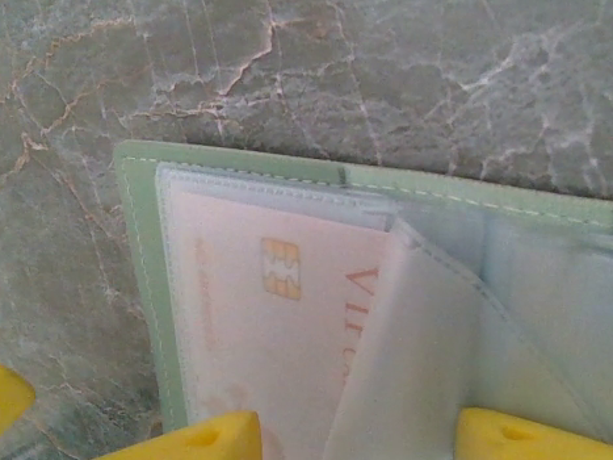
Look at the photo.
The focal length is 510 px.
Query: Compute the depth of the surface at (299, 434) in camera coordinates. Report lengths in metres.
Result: Roughly 0.107 metres from the viewpoint.
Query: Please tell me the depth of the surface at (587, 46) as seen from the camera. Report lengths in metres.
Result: The surface at (587, 46) sits about 0.064 metres away.
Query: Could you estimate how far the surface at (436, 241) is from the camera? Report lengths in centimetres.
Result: Close to 7.9 centimetres.
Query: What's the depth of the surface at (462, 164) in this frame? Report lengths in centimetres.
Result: It's roughly 7.9 centimetres from the lens.
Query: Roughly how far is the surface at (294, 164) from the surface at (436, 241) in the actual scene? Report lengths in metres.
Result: It's about 0.032 metres.
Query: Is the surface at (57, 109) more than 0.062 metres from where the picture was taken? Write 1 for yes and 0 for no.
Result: 1
